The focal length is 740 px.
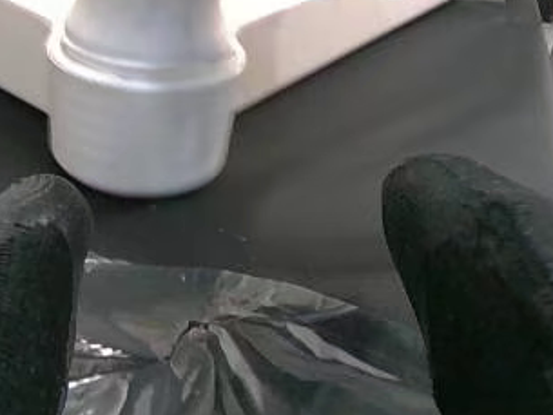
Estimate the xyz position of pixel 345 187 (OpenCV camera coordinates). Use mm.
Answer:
(22, -7, 249)

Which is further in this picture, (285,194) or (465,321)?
(285,194)

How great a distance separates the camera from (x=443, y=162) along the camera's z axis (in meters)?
0.097

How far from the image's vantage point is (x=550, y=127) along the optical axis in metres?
0.313

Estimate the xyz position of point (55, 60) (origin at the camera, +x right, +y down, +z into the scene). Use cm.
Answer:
(-6.4, -4.2, 20.7)

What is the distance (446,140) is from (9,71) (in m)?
0.164

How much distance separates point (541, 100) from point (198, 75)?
18.5cm

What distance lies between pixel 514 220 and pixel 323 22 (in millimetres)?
238

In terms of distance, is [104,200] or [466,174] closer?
[466,174]

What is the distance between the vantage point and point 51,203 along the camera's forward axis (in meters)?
0.086

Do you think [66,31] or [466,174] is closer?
[466,174]

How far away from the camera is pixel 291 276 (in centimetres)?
20.2

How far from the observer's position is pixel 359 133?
0.284 metres

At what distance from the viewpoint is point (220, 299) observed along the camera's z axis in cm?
18.6

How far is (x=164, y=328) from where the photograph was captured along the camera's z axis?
0.171m

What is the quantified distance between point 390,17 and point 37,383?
1.052 feet

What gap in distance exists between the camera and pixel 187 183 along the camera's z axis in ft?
0.739

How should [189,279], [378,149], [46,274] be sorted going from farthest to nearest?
[378,149]
[189,279]
[46,274]

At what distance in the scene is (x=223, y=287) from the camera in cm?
19.2

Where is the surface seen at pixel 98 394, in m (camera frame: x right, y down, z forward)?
(-0.036, 0.037, 0.151)

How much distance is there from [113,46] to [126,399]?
0.314 ft

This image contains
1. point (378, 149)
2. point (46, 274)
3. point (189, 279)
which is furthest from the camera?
point (378, 149)

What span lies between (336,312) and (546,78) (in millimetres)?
223
